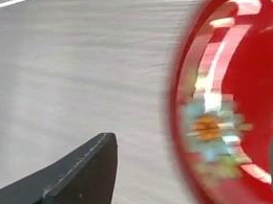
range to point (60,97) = 47.4 cm.
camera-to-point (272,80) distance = 25.6 cm.
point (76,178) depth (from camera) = 10.4 cm.
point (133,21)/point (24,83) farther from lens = Point (24,83).
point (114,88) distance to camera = 40.4 cm.
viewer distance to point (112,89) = 40.5 cm.
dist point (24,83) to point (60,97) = 8.2 cm.
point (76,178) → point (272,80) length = 18.5 cm.
